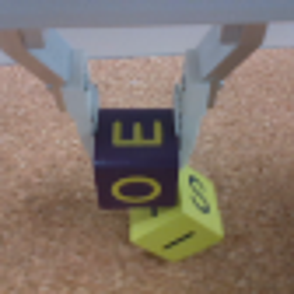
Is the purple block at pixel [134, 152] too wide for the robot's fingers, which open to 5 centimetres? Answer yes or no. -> no
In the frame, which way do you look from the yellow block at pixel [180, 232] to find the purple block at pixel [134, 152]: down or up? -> up
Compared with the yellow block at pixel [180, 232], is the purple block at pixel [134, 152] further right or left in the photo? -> left
